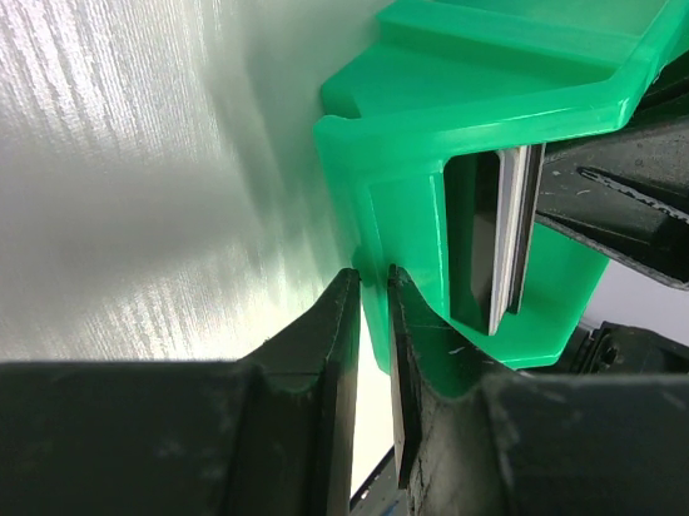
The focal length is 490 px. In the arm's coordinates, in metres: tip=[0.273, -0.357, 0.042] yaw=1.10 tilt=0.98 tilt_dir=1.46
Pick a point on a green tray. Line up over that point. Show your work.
Green tray: at (543, 49)
Going straight down, the gripper lands at: (305, 247)
Offset right in the picture ≈ 0.030 m
Offset up in the picture ≈ 0.066 m
Picture right, in the arm's axes = (cos(yaw), sin(yaw)) = (cos(1.10), sin(1.10)) = (0.454, 0.891)
Picture up, in the arm's axes = (-sin(yaw), cos(yaw)) = (-0.891, 0.454)
Move = offset right * picture right + offset up * picture up = 0.030 * (0.454, 0.891) + 0.066 * (-0.891, 0.454) = (-0.045, 0.057) m
Goal = tip + move = (0.273, -0.357) + (-0.045, 0.057) = (0.228, -0.300) m
Distance to move = sqrt((-0.045)^2 + 0.057^2) = 0.073 m
Lined up before moving (within 0.02 m)? 0.073 >= 0.02, so no
